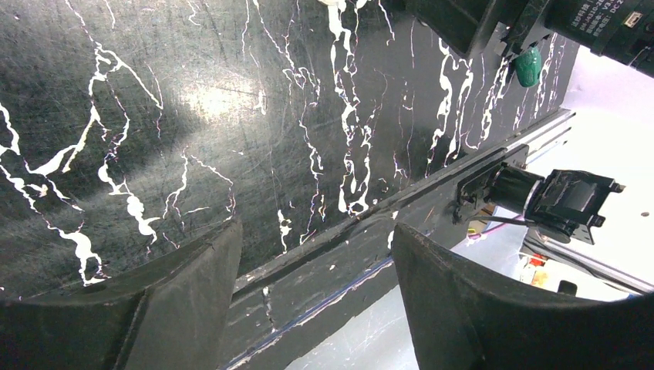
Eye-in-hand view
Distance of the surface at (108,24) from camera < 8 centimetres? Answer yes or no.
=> no
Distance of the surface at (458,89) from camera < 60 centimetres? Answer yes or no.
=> yes
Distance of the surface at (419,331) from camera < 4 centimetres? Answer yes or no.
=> no
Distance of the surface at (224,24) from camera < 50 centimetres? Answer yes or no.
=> yes
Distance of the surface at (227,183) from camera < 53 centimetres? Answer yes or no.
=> yes
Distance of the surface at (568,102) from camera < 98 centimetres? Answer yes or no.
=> yes
